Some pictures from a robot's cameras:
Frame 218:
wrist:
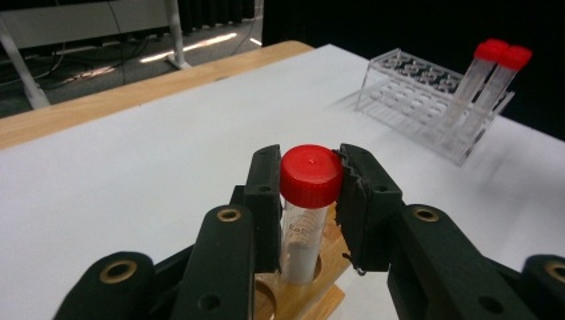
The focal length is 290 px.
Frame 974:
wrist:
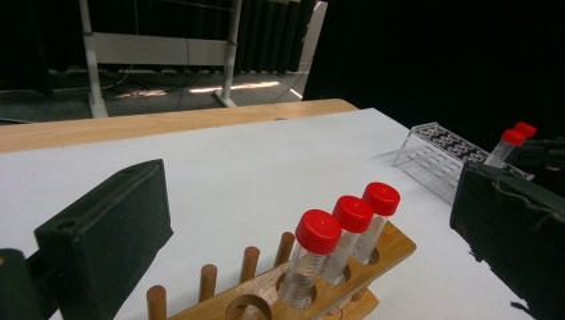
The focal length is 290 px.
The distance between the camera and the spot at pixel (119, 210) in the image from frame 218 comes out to 25.0 cm.
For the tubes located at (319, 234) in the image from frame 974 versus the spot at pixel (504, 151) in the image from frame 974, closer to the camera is the tubes located at (319, 234) in the image from frame 974.
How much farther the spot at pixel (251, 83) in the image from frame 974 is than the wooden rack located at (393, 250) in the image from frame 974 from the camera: 216.2 cm.
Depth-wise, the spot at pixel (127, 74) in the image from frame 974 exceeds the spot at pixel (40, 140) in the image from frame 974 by 159.4 cm.
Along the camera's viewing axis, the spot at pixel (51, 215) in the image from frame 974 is 25.9 cm out.
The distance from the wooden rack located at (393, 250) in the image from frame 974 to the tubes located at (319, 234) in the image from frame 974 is 9.6 cm.
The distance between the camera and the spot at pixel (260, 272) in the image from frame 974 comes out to 26.1 cm.
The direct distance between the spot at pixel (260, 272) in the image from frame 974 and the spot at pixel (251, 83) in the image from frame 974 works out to 223.9 cm.
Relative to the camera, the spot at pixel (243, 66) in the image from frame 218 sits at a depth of 53.0 cm.
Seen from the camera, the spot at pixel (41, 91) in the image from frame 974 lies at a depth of 134.6 cm.
